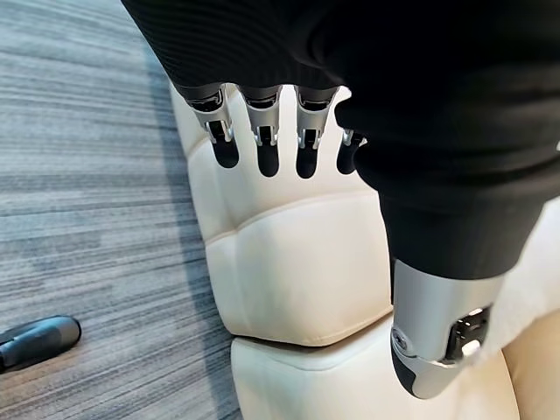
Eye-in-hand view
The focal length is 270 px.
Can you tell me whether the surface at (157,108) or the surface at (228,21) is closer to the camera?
The surface at (228,21)

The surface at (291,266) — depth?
36.7 centimetres

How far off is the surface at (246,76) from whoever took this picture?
8.5 centimetres

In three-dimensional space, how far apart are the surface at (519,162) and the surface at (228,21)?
6.8 centimetres

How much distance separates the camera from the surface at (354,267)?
39.3 centimetres

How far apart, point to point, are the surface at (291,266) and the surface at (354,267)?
9.6 centimetres

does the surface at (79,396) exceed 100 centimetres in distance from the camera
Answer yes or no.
No

